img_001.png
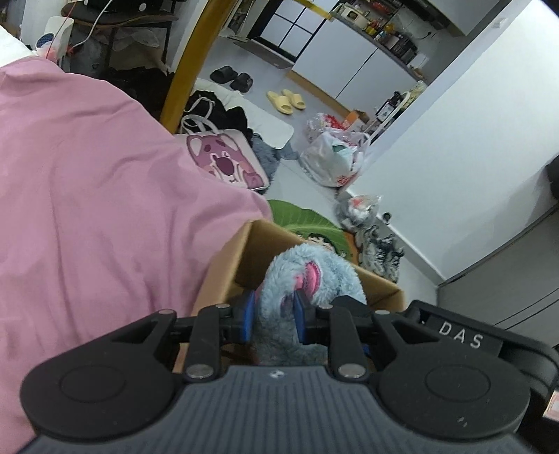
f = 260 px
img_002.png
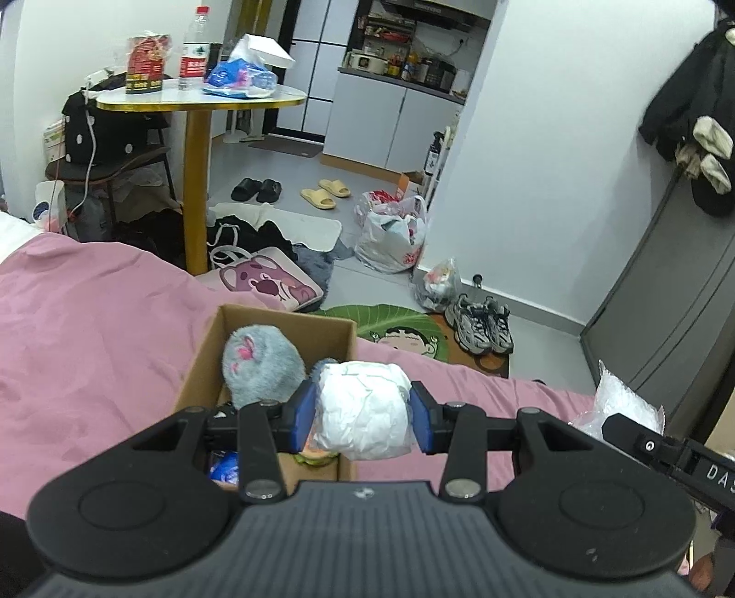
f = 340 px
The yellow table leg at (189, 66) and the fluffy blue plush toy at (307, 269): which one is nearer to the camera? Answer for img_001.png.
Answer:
fluffy blue plush toy
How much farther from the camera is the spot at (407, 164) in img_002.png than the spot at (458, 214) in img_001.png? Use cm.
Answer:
117.1
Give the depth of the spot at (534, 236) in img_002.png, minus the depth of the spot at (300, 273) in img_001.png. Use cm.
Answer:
106.9
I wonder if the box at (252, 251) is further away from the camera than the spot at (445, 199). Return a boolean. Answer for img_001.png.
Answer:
False
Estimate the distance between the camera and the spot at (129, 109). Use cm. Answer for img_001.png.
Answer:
28.0
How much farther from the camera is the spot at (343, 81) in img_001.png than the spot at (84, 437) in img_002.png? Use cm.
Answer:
161.8
